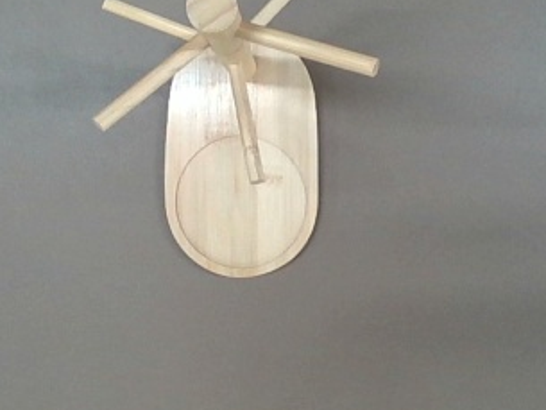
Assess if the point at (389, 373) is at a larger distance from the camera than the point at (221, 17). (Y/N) Y.
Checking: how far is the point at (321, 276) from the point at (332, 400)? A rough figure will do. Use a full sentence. The distance separating the point at (321, 276) and the point at (332, 400) is roughly 12 centimeters.
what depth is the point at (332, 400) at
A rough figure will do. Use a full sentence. Looking through the camera, the point at (332, 400) is about 65 centimeters away.
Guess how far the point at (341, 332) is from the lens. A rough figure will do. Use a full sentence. The camera is separated from the point at (341, 332) by 65 centimeters.
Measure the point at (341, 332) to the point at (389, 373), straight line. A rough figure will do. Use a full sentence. The actual distance between the point at (341, 332) and the point at (389, 373) is close to 6 centimeters.
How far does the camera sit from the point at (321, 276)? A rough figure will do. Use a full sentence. Seen from the camera, the point at (321, 276) lies at a depth of 64 centimeters.
